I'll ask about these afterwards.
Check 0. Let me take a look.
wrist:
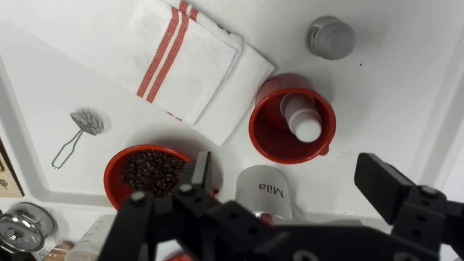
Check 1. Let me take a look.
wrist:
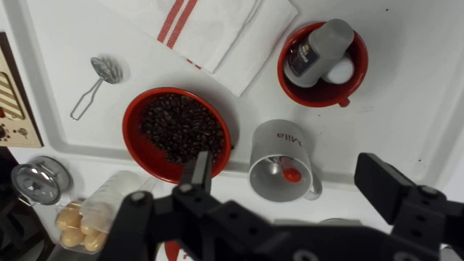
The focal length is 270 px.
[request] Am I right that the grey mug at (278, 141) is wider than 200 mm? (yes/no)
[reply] no
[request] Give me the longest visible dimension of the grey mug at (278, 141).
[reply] 119 mm
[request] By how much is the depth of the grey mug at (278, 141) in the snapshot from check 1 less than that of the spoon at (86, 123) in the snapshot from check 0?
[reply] 53 mm
